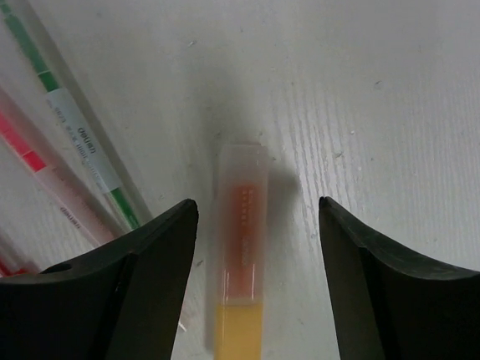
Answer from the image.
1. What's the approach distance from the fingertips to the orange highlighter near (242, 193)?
0.8 cm
